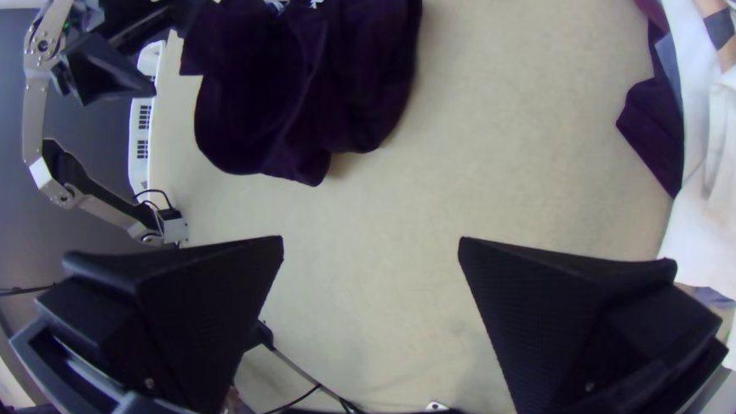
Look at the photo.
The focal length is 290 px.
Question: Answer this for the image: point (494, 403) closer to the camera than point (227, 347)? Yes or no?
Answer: No

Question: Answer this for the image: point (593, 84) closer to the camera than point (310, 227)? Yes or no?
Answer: Yes

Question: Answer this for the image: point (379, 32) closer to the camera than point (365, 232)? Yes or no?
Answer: Yes

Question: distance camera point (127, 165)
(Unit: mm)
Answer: 1019

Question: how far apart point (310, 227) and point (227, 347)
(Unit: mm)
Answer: 280

